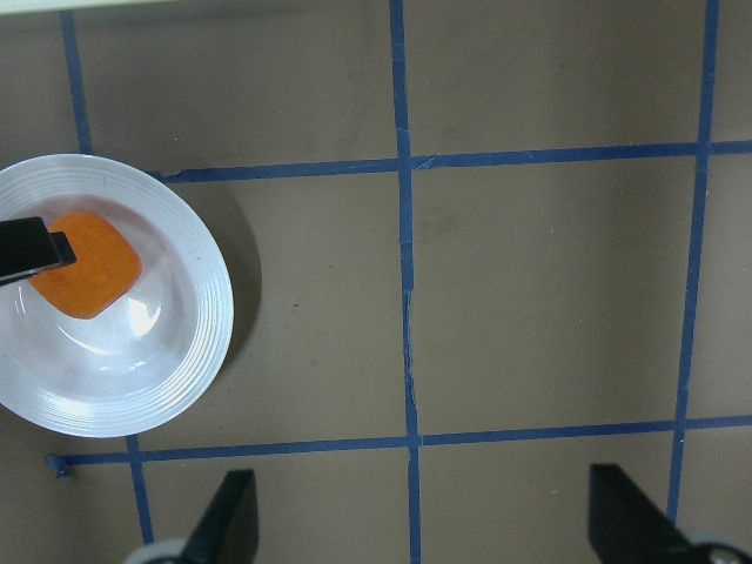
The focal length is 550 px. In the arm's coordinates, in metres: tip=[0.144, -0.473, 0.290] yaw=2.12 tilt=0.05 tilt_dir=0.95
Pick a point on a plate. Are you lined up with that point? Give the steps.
Plate: pixel (111, 375)
Where the gripper would land: (386, 295)
Error right in the image ≈ -0.227 m
Error up in the image ≈ -0.060 m
Image right, in the arm's axes = (cos(yaw), sin(yaw)) = (cos(2.12), sin(2.12)) = (-0.522, 0.853)
Image up, in the arm's axes = (-sin(yaw), cos(yaw)) = (-0.853, -0.522)
Move = error right × image right + error up × image up = -0.227 × (-0.522, 0.853) + (-0.060) × (-0.853, -0.522) = (0.170, -0.162) m
Target = tip + move = (0.144, -0.473) + (0.170, -0.162) = (0.314, -0.635) m
Length of the move = √(0.170² + (-0.162)²) = 0.235 m
Lined up (within 0.02 m)? 0.235 ≥ 0.02, so no
